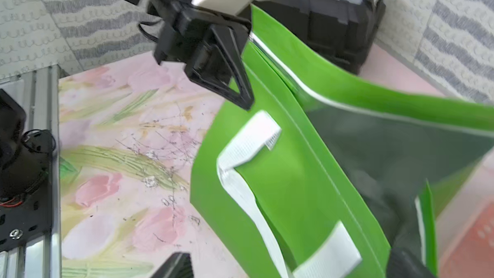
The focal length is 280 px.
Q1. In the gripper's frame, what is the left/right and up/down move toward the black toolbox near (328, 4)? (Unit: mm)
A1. right: 66mm and up: 21mm

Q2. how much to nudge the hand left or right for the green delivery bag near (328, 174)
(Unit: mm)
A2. right: 30mm

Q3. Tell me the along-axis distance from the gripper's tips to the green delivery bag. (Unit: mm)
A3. 105mm

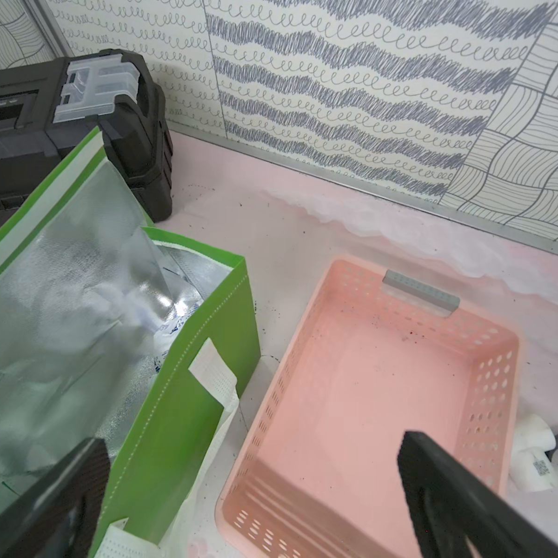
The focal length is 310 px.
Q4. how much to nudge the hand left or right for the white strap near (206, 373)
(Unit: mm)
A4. left: 35mm

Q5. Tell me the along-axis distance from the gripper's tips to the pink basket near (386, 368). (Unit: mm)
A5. 242mm

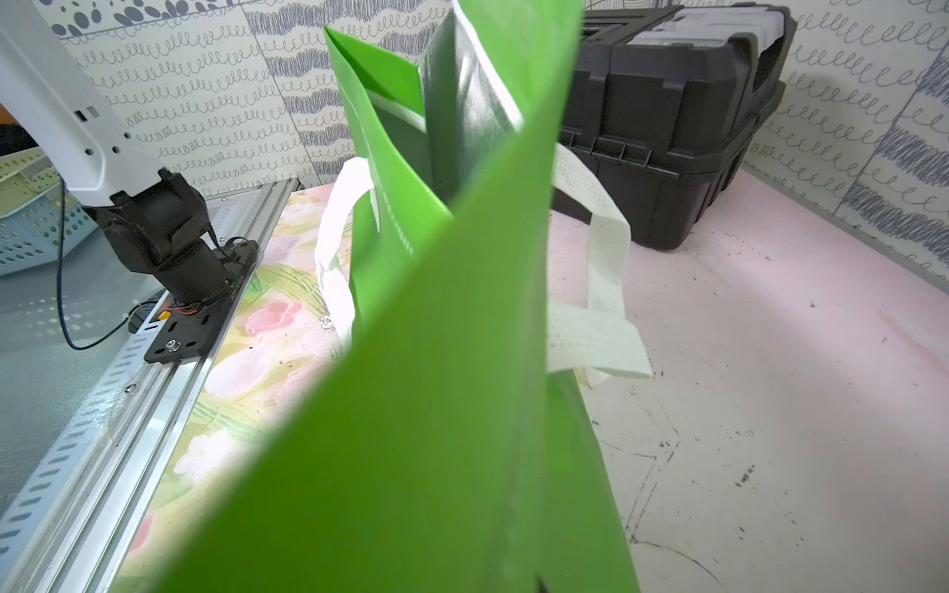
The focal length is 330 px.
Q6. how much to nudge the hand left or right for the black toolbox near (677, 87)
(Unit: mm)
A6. right: 169mm

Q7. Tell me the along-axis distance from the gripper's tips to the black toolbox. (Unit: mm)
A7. 255mm

